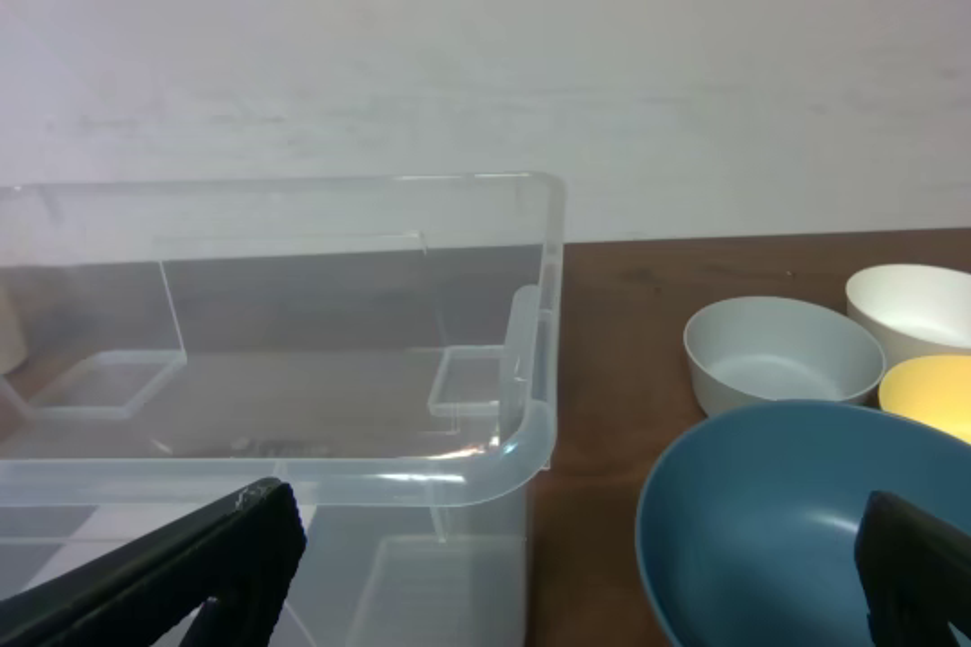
From the fingertips, the distance to the dark teal bowl at pixel column 765, row 478 comes to 220 mm.
